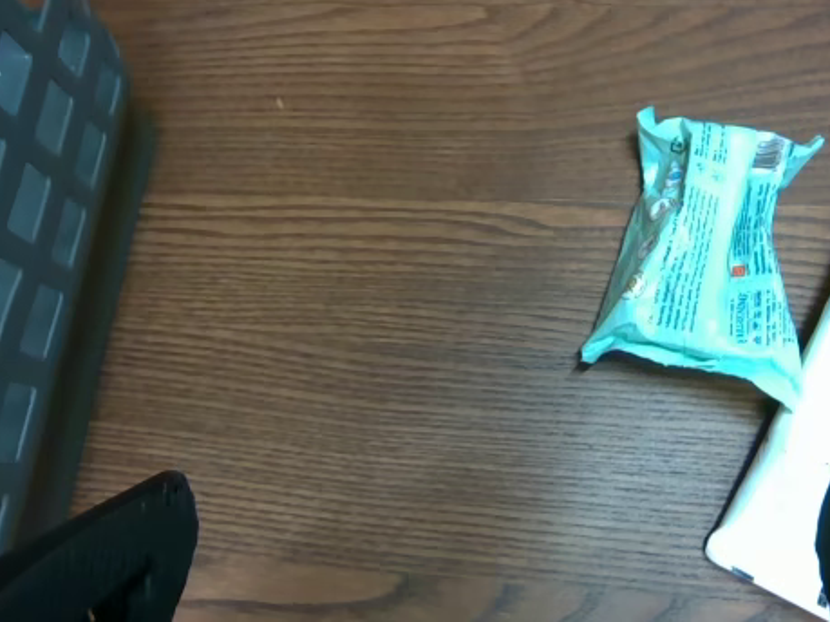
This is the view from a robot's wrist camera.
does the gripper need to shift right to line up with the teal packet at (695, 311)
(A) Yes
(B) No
A
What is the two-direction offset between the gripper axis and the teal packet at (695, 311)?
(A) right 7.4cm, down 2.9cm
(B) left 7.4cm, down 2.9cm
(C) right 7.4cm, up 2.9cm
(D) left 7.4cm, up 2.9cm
A
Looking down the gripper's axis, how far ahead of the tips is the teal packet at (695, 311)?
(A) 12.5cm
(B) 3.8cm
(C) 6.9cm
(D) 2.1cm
A
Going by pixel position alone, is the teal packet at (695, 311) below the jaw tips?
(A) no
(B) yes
A
